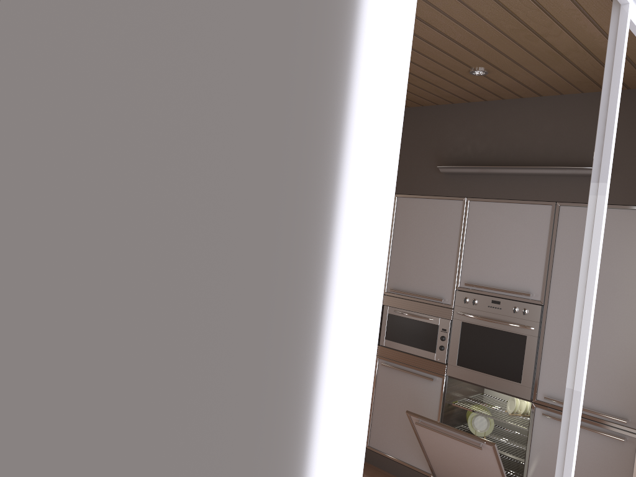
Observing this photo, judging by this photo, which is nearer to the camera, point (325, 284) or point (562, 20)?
point (325, 284)

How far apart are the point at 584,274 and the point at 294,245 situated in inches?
50.0

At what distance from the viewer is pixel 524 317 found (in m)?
3.42

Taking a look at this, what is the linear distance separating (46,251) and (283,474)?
0.41m

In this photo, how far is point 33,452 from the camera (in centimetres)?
47

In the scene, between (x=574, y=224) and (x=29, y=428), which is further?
(x=574, y=224)

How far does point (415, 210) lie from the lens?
4.03 m

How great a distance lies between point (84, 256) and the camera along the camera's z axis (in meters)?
0.49

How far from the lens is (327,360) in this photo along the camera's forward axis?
735mm

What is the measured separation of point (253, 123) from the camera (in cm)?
61

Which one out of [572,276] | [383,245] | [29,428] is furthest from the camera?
[572,276]

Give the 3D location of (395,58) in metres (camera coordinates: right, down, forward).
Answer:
(0.12, -0.27, 0.83)

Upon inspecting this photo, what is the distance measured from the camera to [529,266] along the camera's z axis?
3.43 meters

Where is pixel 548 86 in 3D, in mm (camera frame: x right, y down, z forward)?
(1343, -886, 3214)

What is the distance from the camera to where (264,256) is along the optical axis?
638 millimetres

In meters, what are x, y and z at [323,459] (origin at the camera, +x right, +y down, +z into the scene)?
(0.01, 0.30, 0.75)

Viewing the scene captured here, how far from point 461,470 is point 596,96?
242 centimetres

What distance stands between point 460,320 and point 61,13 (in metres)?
3.55

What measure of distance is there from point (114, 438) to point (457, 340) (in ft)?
11.3

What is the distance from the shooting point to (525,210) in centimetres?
347

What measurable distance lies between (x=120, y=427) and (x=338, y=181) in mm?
385

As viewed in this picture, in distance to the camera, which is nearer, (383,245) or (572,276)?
(383,245)

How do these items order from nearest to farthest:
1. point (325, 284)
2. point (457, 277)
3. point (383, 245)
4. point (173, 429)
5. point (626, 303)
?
point (173, 429)
point (325, 284)
point (383, 245)
point (626, 303)
point (457, 277)
